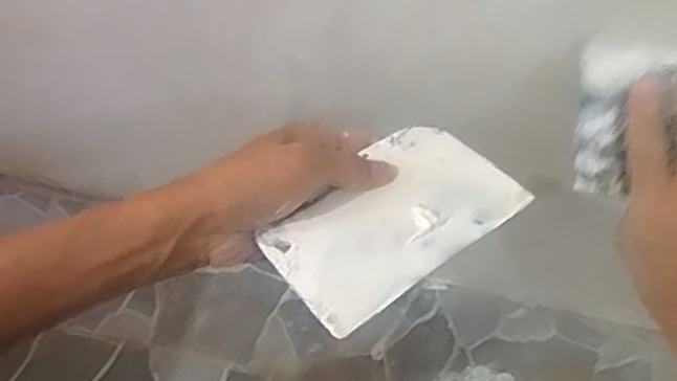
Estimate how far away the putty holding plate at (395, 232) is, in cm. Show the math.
Edge pixels: (293, 290), (480, 154)
Physical span ≈ 13.5 cm
Apparent span = √((480 - 293)² + (290 - 154)²) = 231 px
Focal length ≈ 590 px
Depth = focal length × physical span / apparent span = 590 × 13.5 / 231 = 34.5 cm
